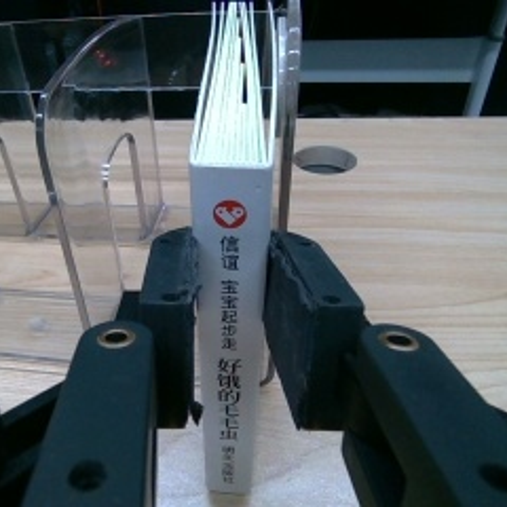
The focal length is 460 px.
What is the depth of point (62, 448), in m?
0.051
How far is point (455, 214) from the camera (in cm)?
29.4
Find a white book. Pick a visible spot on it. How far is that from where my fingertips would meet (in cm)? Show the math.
Where the fingertips would meet: pixel (229, 280), depth ≈ 11.2 cm
White book: pixel (235, 282), depth ≈ 9.7 cm
Forward = object depth - fingertip depth = 9.7 - 11.2 = -1.5 cm
Right of the fingertips ≈ 0.0 cm
Down from the fingertips ≈ 0.0 cm
Distance = √(forward² + right² + down²) = √((-1.5)² + 0.0² + 0.0²) = 1.5 cm
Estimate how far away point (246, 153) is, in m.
0.087
